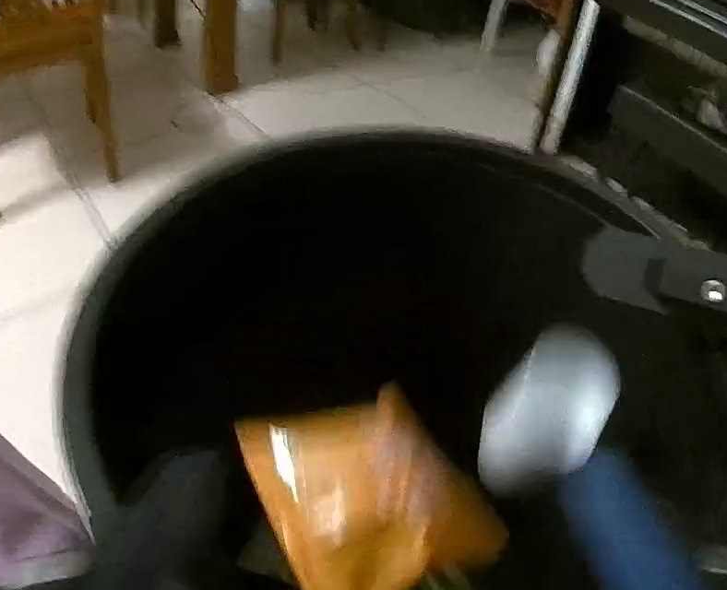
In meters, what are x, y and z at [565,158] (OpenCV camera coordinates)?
(0.756, -0.522, 2.025)

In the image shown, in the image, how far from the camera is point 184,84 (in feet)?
6.947

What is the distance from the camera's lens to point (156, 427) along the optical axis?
228 millimetres

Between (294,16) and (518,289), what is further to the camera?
(294,16)

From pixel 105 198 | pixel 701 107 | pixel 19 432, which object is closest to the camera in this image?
pixel 19 432

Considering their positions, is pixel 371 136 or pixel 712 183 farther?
pixel 712 183

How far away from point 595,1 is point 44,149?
1.821 metres

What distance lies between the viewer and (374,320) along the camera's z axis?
0.331 m

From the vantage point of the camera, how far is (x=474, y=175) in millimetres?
302

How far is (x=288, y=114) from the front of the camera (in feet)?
6.515

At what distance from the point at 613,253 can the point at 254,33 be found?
9.422 feet

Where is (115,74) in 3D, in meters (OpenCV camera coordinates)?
(-1.066, -0.945, 2.157)

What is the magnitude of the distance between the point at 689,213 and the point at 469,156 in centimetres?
134.0

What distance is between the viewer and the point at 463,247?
0.318m

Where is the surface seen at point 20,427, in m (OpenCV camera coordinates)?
(-0.672, 0.251, 0.951)

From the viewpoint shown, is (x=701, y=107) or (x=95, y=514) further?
(x=701, y=107)

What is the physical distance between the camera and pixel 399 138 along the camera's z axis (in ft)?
0.968

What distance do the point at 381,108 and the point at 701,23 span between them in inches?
48.58

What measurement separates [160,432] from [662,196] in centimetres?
151.4

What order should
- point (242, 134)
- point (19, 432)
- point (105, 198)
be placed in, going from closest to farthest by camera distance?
point (19, 432) → point (105, 198) → point (242, 134)

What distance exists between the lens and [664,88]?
4.281 feet

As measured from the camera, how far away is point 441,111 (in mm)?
2178

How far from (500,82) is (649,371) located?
2.586 m
